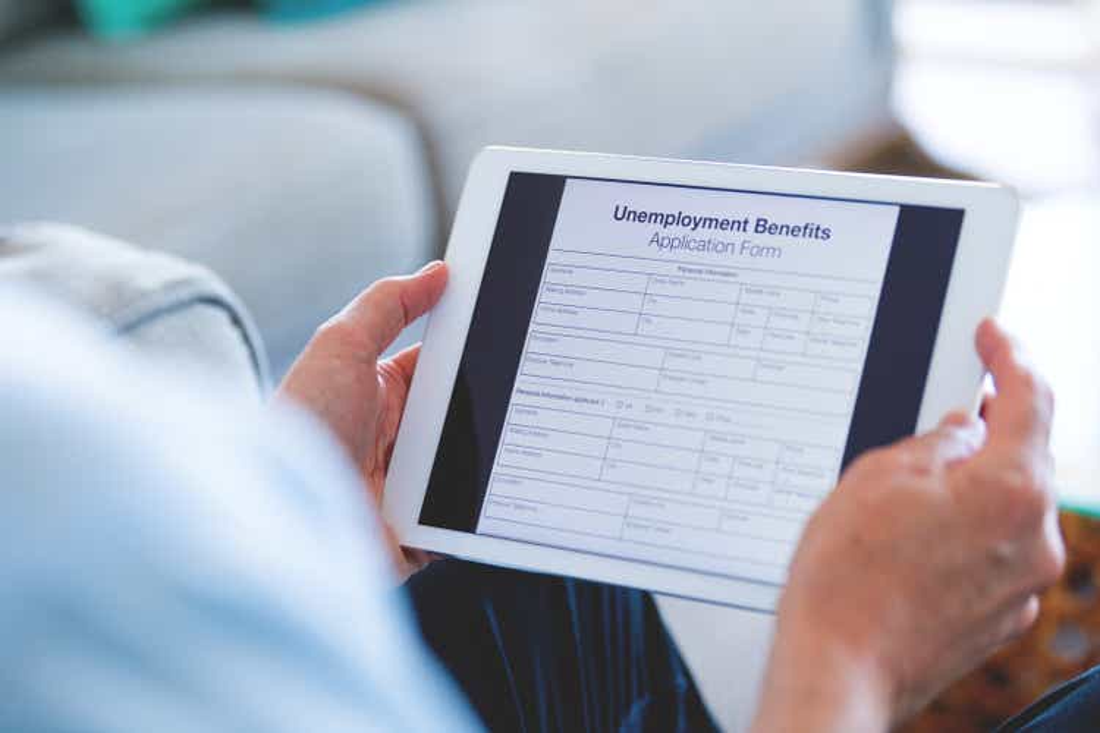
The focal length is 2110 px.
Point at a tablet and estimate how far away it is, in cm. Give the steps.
Pixel: (679, 359)
Opposite edges: (393, 461), (1009, 245)
Apparent size = sqrt((1009 - 393)**2 + (461 - 245)**2) = 653 px
Physical size ~ 27.3 cm
Depth = focal length * physical size / apparent size = 2110 * 27.3 / 653 = 88.2 cm
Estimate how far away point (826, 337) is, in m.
0.863
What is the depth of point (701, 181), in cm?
91.8
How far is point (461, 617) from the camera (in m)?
0.893
